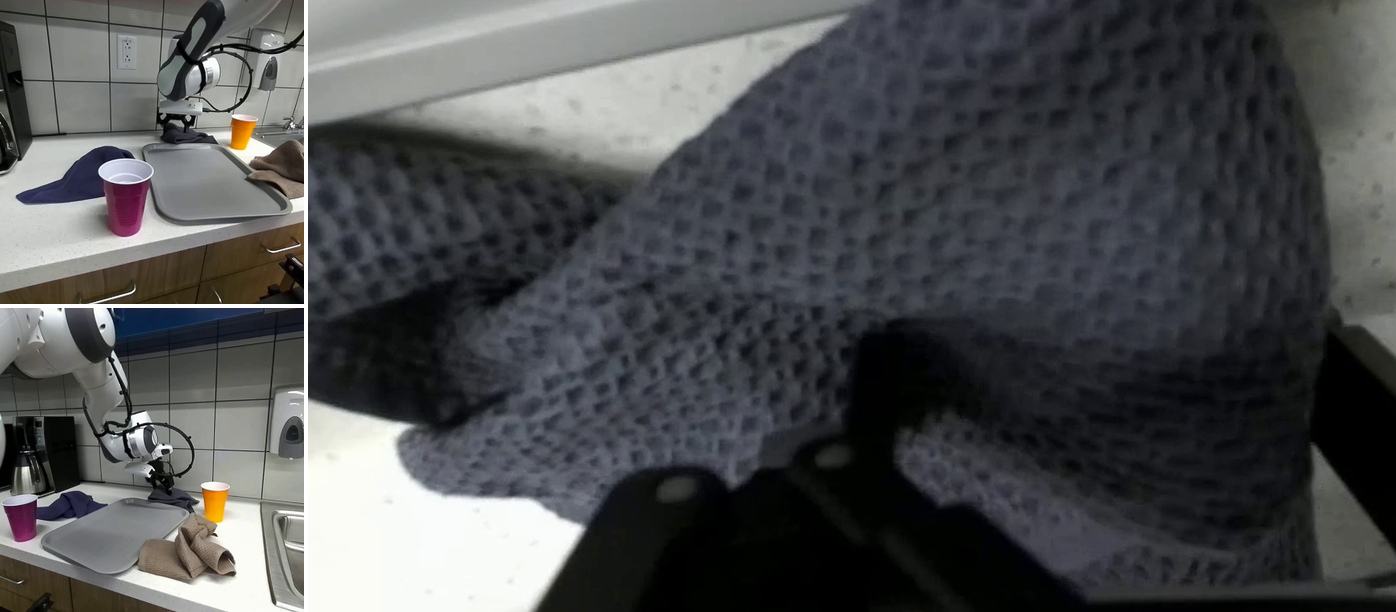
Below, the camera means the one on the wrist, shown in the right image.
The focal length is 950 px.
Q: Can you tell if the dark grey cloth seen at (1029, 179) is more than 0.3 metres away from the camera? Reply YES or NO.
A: NO
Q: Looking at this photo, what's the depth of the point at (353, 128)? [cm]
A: 17.2 centimetres
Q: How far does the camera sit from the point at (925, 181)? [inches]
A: 5.1 inches
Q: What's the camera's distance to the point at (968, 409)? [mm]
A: 158 millimetres
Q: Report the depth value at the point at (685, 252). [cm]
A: 15.1 centimetres
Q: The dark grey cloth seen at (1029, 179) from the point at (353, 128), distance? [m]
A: 0.119 metres
